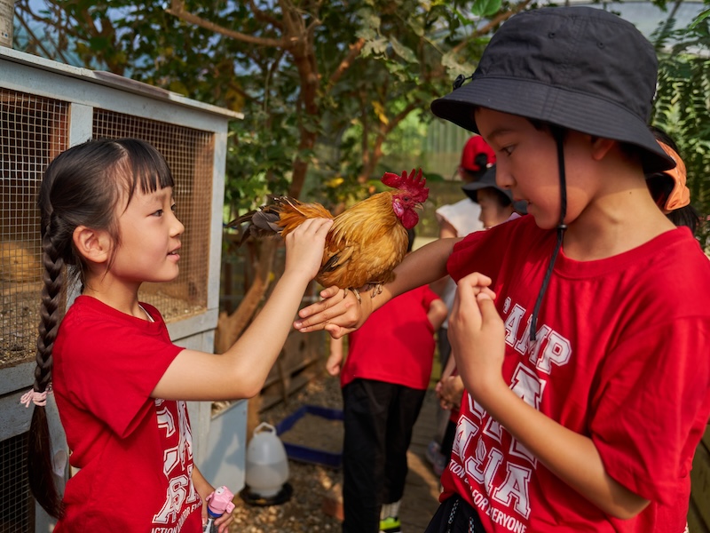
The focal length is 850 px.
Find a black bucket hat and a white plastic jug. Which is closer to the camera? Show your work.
Black bucket hat: pixel (566, 77), depth ≈ 113.5 cm
White plastic jug: pixel (266, 462), depth ≈ 261.8 cm
Depths: 113.5 < 261.8
Closer: black bucket hat
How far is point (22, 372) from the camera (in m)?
1.619
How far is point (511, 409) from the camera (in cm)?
114.0
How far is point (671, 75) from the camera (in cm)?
229.6
